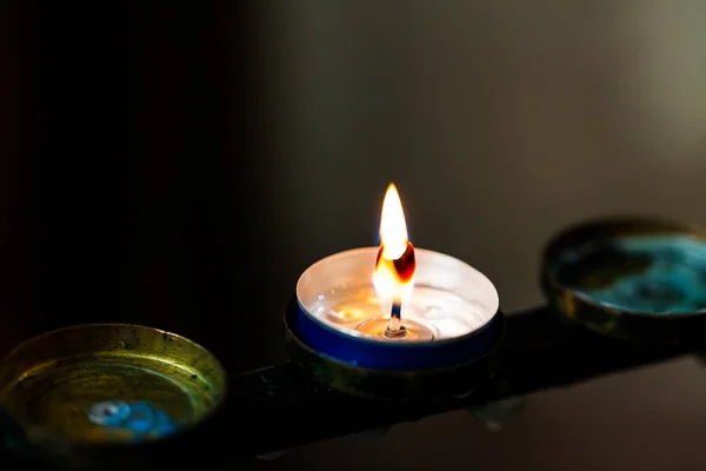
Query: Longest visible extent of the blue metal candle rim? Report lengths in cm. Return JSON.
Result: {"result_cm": 3.6}
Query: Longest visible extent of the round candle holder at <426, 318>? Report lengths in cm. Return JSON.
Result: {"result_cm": 4.3}
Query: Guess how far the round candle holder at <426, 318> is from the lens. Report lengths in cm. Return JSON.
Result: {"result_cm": 30.6}
